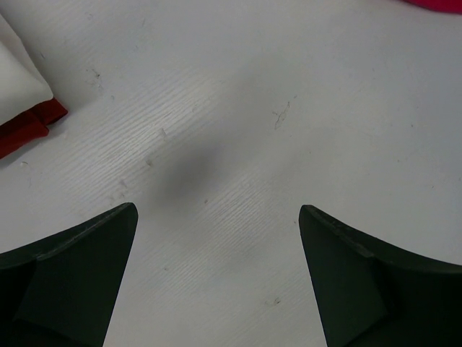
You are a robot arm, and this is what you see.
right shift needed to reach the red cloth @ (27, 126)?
no
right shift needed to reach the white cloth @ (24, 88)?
no
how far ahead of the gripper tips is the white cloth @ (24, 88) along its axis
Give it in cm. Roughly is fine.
7
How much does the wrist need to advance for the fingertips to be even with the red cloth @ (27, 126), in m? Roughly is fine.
0.08
